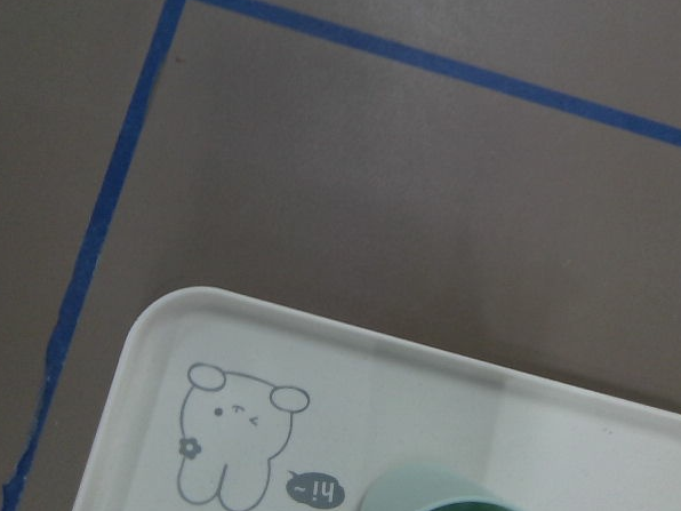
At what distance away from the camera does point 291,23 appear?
11.11 inches

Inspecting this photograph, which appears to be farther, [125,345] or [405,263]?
[405,263]

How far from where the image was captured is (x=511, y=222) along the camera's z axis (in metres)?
0.281

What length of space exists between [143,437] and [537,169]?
0.243 meters

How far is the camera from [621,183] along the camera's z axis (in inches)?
11.32

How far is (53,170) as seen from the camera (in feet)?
0.872

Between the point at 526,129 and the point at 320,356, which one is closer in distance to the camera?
the point at 320,356

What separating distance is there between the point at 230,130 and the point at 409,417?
173 mm

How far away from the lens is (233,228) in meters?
0.270

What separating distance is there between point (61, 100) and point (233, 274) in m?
0.125

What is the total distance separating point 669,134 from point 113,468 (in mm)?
340

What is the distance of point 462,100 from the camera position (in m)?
0.285

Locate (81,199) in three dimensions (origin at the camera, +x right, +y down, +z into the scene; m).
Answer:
(-0.129, -0.028, 0.265)

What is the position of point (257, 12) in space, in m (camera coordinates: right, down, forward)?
(-0.044, -0.130, 0.281)

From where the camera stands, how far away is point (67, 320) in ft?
0.851

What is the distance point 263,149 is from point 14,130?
0.406 ft

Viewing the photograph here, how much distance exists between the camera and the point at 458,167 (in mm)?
282

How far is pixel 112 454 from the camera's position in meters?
0.249

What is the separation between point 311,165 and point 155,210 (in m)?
0.082

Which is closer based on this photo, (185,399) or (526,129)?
(185,399)

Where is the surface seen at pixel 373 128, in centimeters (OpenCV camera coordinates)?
(1.7, -6.7, 28.0)
